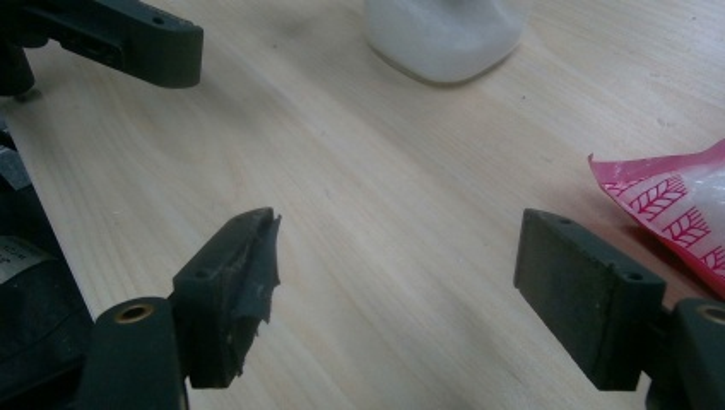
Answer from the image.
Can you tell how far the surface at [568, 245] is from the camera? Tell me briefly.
Roughly 74 mm.
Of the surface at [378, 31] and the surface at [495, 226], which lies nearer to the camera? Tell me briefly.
Closer: the surface at [495, 226]
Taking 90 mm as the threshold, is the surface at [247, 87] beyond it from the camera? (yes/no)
Yes
